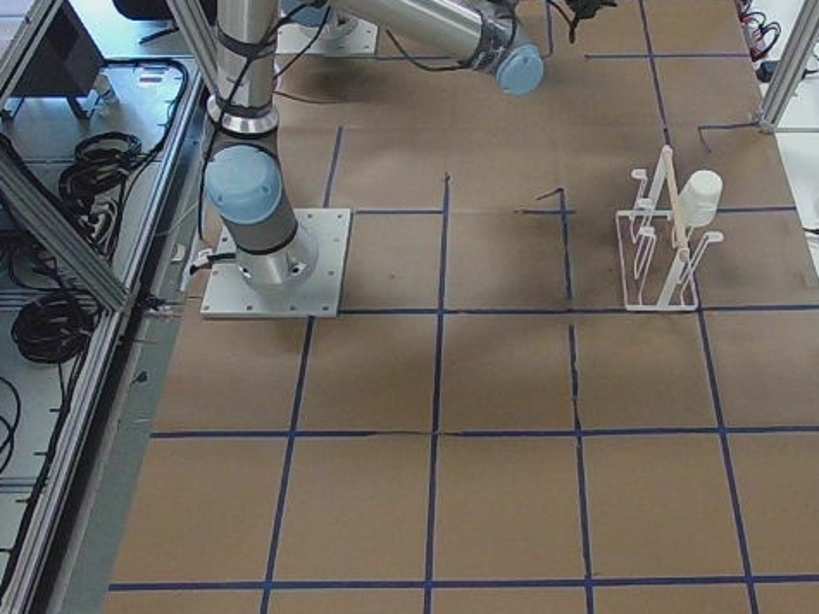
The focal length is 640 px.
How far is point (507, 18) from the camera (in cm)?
100.6
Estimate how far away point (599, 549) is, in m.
0.969
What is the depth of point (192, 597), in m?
0.938
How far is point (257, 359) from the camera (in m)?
1.136
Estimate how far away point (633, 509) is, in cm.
99.8
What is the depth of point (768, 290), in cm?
119.4
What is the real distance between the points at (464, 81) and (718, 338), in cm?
84.5
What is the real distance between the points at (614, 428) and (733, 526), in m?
0.234
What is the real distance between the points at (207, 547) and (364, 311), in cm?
46.9
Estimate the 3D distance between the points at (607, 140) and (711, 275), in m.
0.398
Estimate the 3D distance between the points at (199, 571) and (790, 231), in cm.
121.1
